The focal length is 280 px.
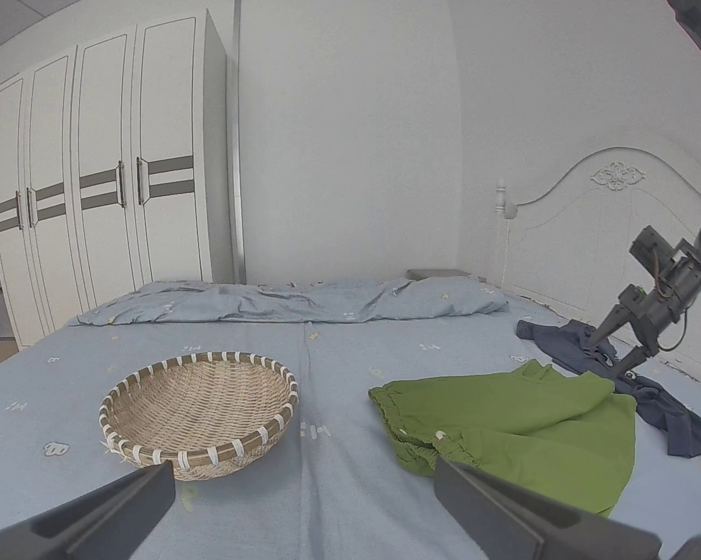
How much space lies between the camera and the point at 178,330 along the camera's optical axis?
746 millimetres

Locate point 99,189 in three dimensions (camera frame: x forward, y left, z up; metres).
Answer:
(1.114, 1.258, 0.523)

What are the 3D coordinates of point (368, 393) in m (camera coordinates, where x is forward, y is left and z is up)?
(0.456, -0.034, -0.189)

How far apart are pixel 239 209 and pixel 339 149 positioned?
29.90 inches

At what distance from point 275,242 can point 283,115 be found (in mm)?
849

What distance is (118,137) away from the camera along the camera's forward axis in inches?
43.10

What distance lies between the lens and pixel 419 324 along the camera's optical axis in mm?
875

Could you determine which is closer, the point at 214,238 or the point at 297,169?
the point at 214,238

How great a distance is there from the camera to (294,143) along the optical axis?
70.05 inches

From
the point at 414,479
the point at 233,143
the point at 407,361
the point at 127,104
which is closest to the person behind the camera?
the point at 414,479

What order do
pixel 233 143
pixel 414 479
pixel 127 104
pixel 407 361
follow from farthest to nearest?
pixel 233 143, pixel 127 104, pixel 407 361, pixel 414 479

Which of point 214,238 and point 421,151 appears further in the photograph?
point 421,151

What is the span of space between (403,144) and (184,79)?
1388 millimetres

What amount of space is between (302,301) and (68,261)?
142.3cm

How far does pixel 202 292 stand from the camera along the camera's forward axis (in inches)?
36.10

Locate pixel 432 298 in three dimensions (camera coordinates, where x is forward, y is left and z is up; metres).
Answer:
(1.005, -0.290, -0.060)

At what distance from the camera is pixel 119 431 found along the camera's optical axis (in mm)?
264

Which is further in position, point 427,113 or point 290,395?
point 427,113

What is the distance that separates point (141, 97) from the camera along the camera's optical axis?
1.09 meters

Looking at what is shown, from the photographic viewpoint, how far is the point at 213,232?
136.4 centimetres

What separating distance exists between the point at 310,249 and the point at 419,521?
69.46 inches

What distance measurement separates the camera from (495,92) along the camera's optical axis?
1.48m

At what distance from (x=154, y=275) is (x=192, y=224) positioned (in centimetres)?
34.1
